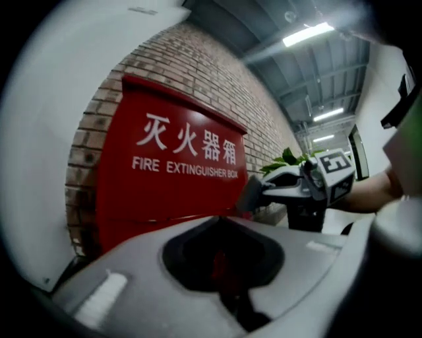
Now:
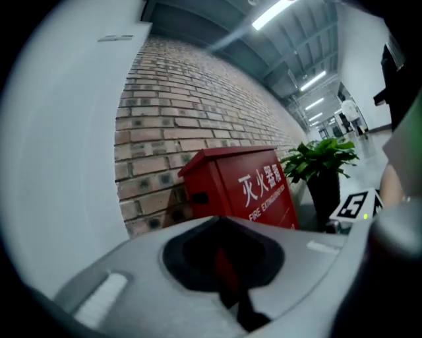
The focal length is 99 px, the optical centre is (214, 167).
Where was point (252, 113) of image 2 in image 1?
[250, 114]
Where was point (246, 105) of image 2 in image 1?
[246, 106]
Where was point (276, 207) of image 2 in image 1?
[203, 187]
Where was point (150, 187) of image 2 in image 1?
[102, 126]
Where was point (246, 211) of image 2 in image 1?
[133, 148]
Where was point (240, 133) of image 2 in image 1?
hidden
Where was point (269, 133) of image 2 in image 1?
[262, 140]
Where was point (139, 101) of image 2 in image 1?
[136, 63]
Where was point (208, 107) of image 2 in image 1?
[198, 87]
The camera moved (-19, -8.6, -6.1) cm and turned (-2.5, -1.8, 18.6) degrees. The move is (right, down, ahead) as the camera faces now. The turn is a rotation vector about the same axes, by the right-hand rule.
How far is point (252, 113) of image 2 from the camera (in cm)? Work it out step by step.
In image 1: (250, 114)
Lens distortion: too large to triangulate
Depth by eye ≈ 87.2 cm
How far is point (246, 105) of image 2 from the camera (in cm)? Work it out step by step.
In image 1: (246, 106)
Lens distortion: too large to triangulate
Depth by eye ≈ 86.3 cm
